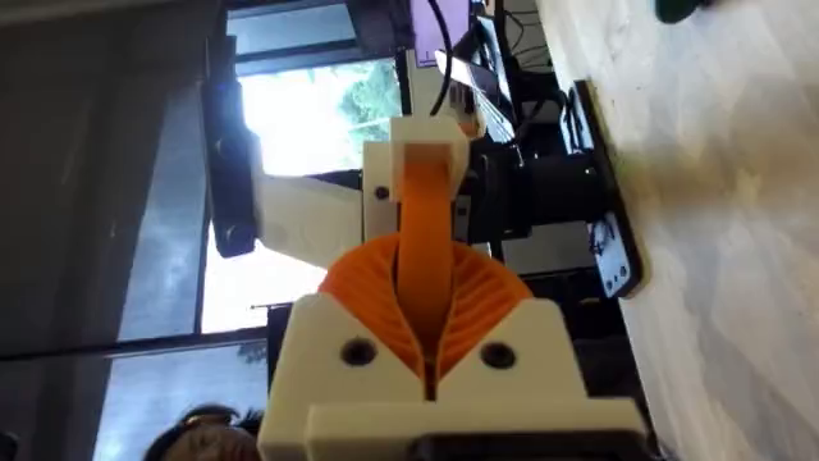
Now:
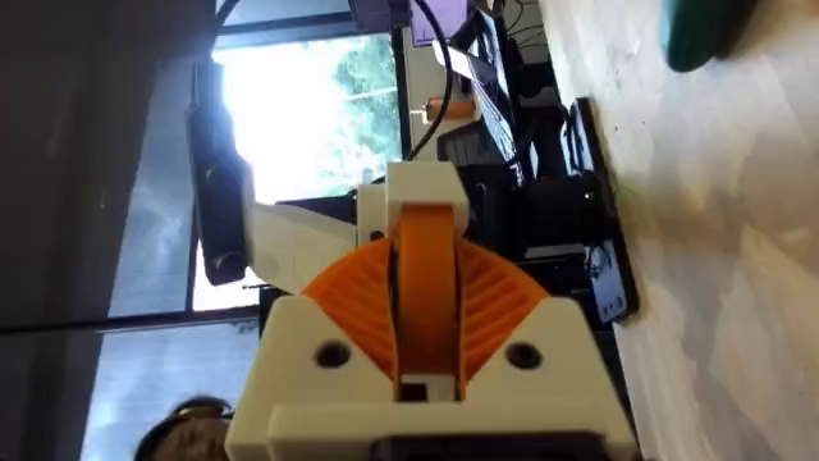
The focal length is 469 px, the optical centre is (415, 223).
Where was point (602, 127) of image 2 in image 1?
[599, 104]
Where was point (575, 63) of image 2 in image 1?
[571, 50]
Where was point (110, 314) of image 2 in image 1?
[120, 338]
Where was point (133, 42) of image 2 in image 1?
[146, 73]
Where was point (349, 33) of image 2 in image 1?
[355, 59]
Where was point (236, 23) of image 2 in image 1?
[249, 51]
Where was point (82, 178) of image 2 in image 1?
[94, 204]
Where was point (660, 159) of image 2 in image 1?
[656, 120]
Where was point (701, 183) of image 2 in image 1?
[695, 133]
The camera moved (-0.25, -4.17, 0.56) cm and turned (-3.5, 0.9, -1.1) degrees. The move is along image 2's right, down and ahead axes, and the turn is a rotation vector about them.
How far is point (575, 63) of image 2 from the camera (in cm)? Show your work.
Match in image 1: (571, 50)
Lens distortion: small
With the camera's turn undone = (571, 50) rotated by (3.5, -0.9, 1.1) degrees = (570, 21)
Disparity in y = 21 − 63 = -42 px
Pixels from centre = 21 − 223 = -202 px
Depth = (focal length × move down − pixels from centre × move ahead) ÷ disparity = (469 × (-4.17) − (-202) × 0.56) ÷ (-42) = (-1955.73 − (-113.12)) ÷ (-42) = -1842.61 ÷ (-42) = 43.9 cm
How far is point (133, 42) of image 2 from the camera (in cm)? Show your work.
Match in image 1: (146, 73)
Lens distortion: small
With the camera's turn undone = (146, 73) rotated by (3.5, -0.9, 1.1) degrees = (133, 34)
Disparity in y = 34 − 42 = -8 px, too small to triangulate
Depth ≈ 218.1 cm
